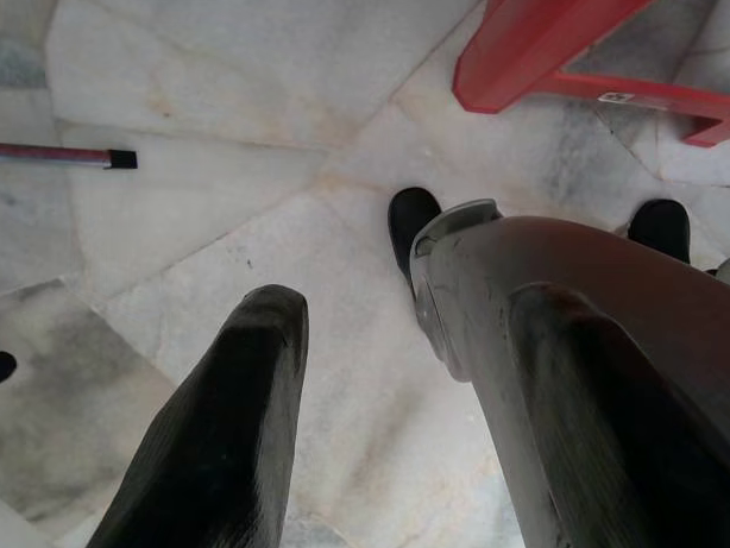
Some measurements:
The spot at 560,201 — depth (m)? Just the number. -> 0.613
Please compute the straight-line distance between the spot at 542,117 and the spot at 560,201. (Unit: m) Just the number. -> 0.108
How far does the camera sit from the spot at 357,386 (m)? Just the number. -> 0.652
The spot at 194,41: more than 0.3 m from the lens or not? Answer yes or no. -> yes
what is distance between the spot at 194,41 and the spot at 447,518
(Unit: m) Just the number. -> 0.715
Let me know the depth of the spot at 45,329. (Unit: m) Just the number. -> 0.653
